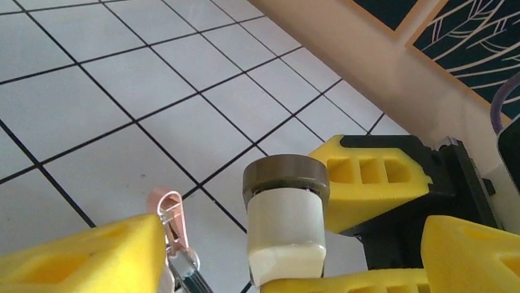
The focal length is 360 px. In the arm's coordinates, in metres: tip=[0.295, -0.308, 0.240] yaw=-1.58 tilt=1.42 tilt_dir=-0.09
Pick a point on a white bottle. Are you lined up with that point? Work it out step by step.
White bottle: at (284, 221)
Going straight down, the gripper lands at: (293, 232)
Error right in the picture ~ -0.003 m
Error up in the picture ~ 0.002 m
Picture right, in the arm's axes = (cos(yaw), sin(yaw)) = (cos(-1.58), sin(-1.58)) = (-0.009, -1.000)
Picture up, in the arm's axes = (-sin(yaw), cos(yaw)) = (1.000, -0.009)
Move = error right * picture right + error up * picture up = -0.003 * (-0.009, -1.000) + 0.002 * (1.000, -0.009) = (0.002, 0.003) m
Goal = tip + move = (0.295, -0.308) + (0.002, 0.003) = (0.297, -0.305) m
Length of the move = sqrt(0.002**2 + 0.003**2) = 0.004 m
Lined up (within 0.02 m)? 0.004 < 0.02, so yes
